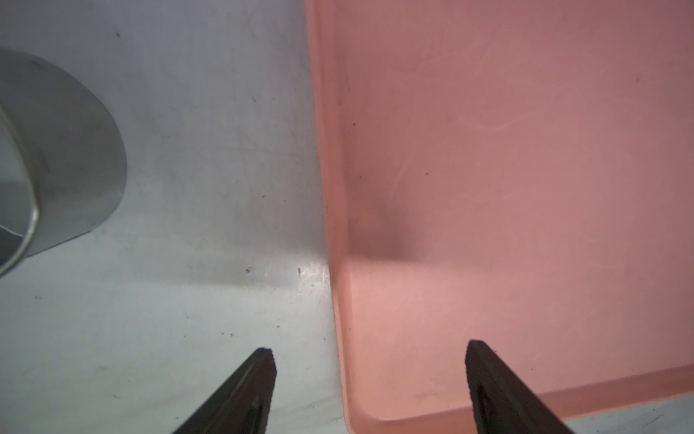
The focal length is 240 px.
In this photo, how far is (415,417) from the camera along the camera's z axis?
15.8 cm

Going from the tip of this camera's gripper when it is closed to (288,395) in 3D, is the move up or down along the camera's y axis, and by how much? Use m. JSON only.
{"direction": "down", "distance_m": 0.047}

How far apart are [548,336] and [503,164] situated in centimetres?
11.3

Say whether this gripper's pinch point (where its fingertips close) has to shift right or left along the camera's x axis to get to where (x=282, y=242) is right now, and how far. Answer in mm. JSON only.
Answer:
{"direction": "left", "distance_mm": 33}

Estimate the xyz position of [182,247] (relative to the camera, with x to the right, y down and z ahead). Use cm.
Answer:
(-7.6, 1.3, 10.8)

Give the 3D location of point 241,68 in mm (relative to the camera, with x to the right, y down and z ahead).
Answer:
(-42, -52, 92)

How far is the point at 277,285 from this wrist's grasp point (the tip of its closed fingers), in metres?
0.048

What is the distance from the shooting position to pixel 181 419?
13.6 centimetres

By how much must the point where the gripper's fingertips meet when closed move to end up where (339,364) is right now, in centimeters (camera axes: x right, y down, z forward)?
(-0.7, 2.5, 3.6)

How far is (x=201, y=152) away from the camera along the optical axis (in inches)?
3.87

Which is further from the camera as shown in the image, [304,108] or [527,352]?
[527,352]

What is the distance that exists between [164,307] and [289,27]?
12.8 cm

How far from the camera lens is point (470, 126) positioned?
4.25 inches

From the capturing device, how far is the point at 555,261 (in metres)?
0.135

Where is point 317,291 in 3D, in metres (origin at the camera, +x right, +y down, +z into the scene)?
(-0.018, 0.036, 0.124)

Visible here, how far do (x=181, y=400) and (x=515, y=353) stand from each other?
19.7 centimetres

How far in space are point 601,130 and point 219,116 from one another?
0.172 m

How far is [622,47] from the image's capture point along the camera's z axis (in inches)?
4.16

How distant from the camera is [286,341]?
13.0 cm

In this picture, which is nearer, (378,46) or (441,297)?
(378,46)

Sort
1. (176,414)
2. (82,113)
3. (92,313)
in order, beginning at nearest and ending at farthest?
(82,113) < (92,313) < (176,414)

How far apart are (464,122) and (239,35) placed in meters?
0.095

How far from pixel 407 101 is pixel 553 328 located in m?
0.157

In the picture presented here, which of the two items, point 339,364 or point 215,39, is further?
point 339,364

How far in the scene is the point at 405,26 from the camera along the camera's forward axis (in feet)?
0.308

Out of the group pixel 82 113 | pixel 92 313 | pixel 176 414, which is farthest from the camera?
pixel 176 414

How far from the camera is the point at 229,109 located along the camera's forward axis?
95mm
